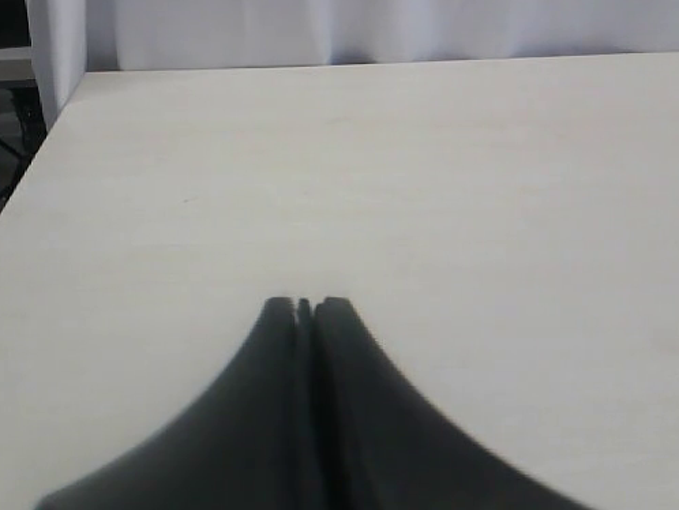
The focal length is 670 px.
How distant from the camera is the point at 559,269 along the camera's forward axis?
1.346ft

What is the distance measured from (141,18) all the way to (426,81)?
0.917ft

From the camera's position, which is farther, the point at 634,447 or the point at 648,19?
the point at 648,19

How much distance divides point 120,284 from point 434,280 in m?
0.191

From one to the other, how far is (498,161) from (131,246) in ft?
0.904

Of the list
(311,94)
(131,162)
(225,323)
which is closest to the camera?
(225,323)

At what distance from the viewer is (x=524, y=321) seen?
14.82 inches

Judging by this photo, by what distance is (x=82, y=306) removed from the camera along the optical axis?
399 mm

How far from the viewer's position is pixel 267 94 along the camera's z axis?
61.1cm

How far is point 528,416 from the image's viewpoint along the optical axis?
1.068 ft

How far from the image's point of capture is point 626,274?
1.328ft

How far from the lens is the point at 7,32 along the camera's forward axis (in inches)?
28.34

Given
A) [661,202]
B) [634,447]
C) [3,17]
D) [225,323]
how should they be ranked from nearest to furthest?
[634,447], [225,323], [661,202], [3,17]

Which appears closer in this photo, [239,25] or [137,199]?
[137,199]

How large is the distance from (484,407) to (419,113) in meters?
0.311

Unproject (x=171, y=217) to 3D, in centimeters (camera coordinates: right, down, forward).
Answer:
(-11.8, -2.6, 46.4)

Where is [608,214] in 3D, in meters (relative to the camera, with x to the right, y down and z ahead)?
(0.178, -0.027, 0.452)

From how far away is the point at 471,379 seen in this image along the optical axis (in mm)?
344

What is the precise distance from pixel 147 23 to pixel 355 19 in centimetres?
20.0

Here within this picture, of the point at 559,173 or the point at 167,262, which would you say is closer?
the point at 167,262

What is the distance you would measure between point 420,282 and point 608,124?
0.256m

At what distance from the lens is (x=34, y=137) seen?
2.459ft

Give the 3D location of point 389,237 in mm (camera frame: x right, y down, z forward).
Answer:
(33, -11, 440)
